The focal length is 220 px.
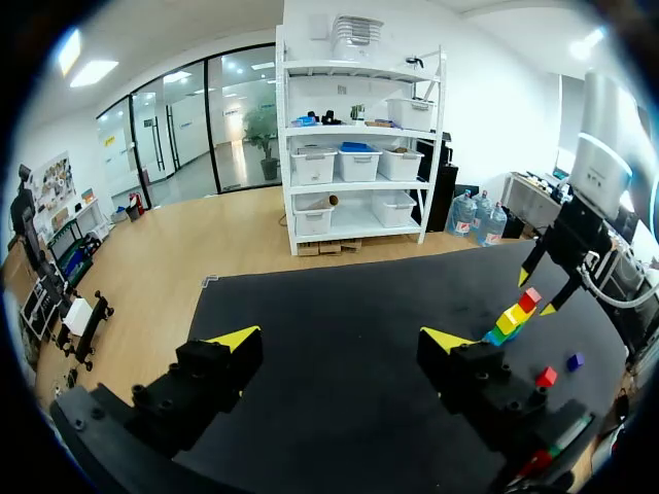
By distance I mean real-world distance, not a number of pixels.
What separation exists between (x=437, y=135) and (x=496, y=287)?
4.375ft

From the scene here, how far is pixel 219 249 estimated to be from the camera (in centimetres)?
172.5

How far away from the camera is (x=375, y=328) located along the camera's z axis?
0.358m

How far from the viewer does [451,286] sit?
43.7 centimetres

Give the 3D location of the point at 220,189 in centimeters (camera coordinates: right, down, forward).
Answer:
(-178.5, -93.4, 282.8)

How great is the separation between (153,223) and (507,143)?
15.032 ft

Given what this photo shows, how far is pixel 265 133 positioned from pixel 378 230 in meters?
2.100

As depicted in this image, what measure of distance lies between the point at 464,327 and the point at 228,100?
327.1 centimetres

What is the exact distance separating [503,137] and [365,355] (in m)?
2.758

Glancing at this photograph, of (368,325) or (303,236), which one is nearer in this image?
(368,325)

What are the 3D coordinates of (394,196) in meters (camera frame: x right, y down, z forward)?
(0.475, -0.476, 1.769)

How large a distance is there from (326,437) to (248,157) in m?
3.188

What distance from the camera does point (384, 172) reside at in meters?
1.559

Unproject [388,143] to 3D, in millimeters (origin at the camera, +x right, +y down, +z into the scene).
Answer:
(438, -959, 1717)

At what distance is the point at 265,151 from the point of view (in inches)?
104.86

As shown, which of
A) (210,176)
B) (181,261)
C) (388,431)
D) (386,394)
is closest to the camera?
(388,431)

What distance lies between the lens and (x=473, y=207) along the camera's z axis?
1.774m

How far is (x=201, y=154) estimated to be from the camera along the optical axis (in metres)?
2.555

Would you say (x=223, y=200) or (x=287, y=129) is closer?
(x=287, y=129)

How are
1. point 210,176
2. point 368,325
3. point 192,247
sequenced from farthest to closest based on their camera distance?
point 210,176, point 192,247, point 368,325

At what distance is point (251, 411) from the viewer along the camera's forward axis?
227 mm

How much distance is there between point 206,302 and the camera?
384 mm
